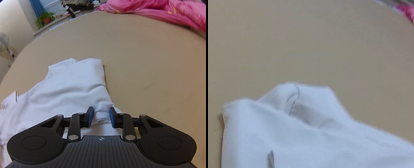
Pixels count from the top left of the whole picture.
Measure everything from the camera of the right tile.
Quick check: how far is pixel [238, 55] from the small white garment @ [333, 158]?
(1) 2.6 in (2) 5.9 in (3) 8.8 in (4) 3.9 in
(3)
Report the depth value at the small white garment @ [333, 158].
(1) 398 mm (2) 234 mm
(2)
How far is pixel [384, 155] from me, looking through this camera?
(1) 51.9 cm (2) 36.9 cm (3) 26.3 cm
(3)
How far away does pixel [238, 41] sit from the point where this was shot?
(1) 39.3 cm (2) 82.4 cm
(1)
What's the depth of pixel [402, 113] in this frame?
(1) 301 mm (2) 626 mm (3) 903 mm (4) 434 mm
(4)
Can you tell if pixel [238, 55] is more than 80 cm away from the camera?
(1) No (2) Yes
(1)
